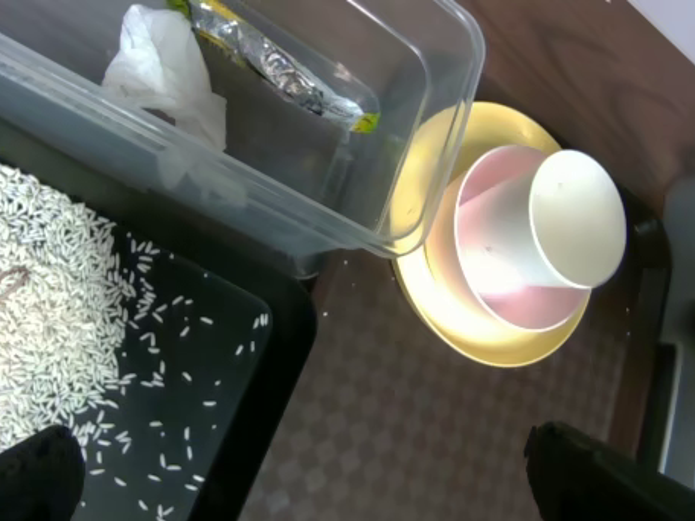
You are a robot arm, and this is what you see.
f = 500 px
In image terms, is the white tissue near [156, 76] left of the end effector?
Yes
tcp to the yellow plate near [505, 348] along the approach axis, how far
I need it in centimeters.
Roughly 21.7 centimeters.
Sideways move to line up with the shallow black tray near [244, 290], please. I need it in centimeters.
Best guess: 3.2 centimeters left.
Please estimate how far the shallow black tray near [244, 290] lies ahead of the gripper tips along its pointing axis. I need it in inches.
The shallow black tray near [244, 290] is 7.2 inches ahead.
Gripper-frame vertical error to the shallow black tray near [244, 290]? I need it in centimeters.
The up/down move of the end effector in its own frame that lines it up with the shallow black tray near [244, 290] is 6.1 centimeters down.
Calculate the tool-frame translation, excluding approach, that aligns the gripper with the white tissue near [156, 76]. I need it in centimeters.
The alignment correction needed for the white tissue near [156, 76] in the gripper's own frame is 7.4 centimeters left and 5.3 centimeters up.
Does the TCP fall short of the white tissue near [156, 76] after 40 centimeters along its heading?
No
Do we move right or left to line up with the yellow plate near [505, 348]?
I'm going with right.
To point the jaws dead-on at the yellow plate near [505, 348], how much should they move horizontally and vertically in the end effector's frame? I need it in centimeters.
In the tool frame, pointing the fingers straight at the yellow plate near [505, 348] calls for a shift of 14.3 centimeters right and 12.5 centimeters down.
